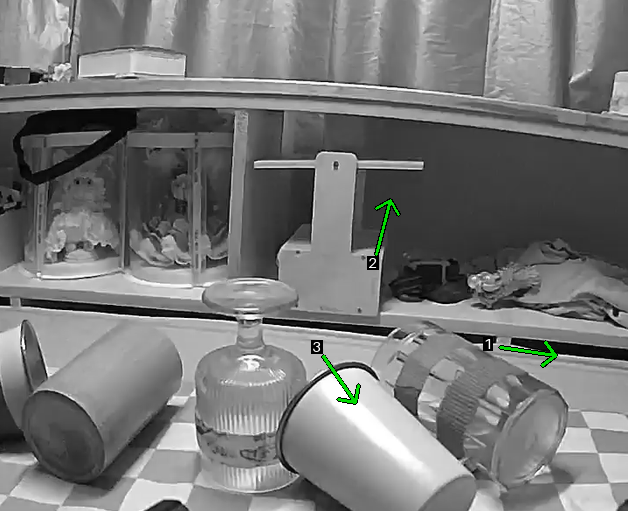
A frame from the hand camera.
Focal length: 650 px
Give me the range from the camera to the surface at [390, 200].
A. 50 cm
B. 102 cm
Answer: B.
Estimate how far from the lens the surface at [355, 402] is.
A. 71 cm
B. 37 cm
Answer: B.
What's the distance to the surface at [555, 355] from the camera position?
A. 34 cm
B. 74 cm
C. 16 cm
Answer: B.
